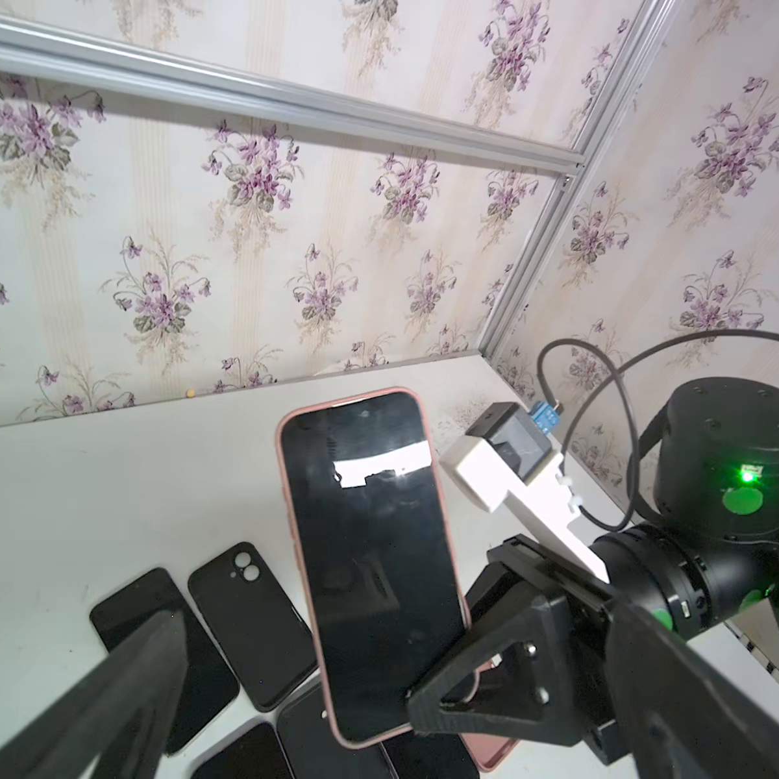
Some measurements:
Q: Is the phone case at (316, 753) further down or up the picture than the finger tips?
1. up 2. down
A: 2
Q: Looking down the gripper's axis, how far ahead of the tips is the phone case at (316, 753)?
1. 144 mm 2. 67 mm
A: 1
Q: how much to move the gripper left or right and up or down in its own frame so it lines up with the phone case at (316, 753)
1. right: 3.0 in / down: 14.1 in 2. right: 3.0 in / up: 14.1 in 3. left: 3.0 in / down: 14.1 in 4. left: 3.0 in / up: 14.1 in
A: 3
